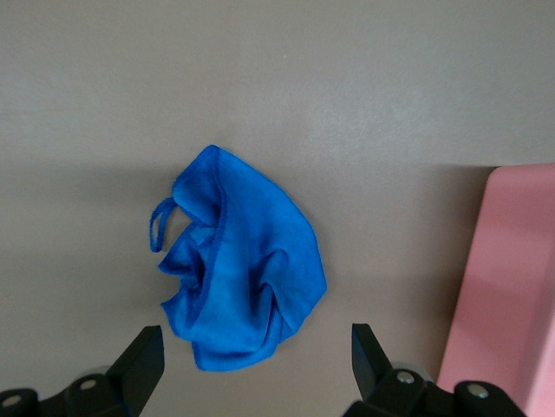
Prompt: Which way, left or right, should the pink bin at (501, 336) be pushed, as seen from the camera, to bring it to the middle of the picture? Format: JSON
Response: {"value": "left"}

Prompt: Suppose the image is cut down the middle and the two halves trade places. Would the part of the pink bin at (501, 336) then sit in the right-hand half? Format: JSON
Response: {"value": "no"}

